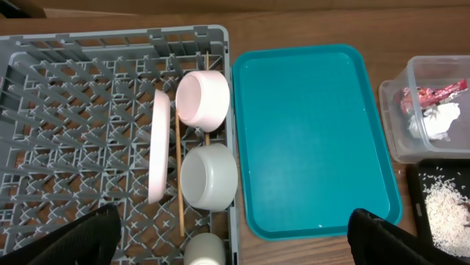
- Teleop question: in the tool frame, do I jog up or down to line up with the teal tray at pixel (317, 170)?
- In the gripper's own frame, pointing straight at the teal tray at pixel (317, 170) requires the gripper to move down.
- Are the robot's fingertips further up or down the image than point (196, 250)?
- The robot's fingertips are further up in the image.
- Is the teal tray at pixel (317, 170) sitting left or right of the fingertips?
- The teal tray is positioned to the gripper's right.
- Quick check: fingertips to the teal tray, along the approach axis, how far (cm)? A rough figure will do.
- The along-axis distance from the fingertips to the teal tray works out to 34 cm.
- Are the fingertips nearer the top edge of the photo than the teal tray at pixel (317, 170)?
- No.
